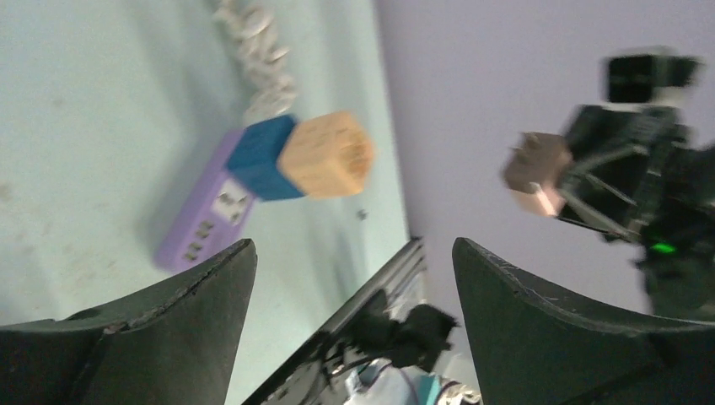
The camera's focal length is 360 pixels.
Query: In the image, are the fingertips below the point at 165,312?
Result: No.
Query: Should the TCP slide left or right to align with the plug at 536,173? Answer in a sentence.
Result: Relative to my fingers, the plug at 536,173 is on my right.
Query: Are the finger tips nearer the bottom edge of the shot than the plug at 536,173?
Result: Yes.
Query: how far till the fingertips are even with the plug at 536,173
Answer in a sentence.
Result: The forward offset of the plug at 536,173 from the gripper's fingertips along the gripper's axis is 8.0 cm.
